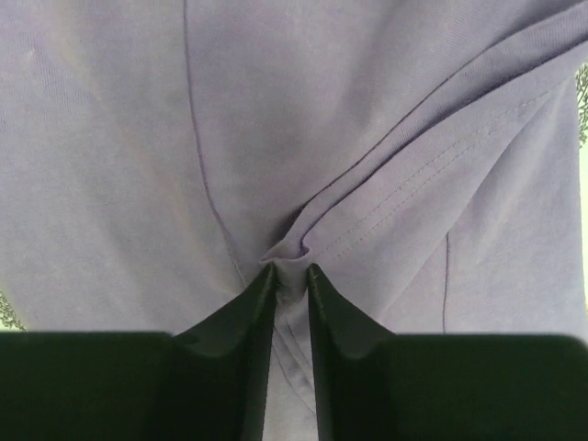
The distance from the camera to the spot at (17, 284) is 6 in.
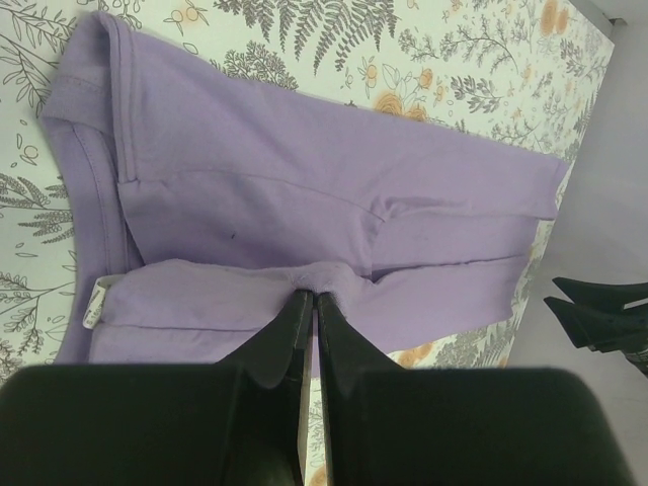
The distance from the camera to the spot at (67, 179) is 8 in.
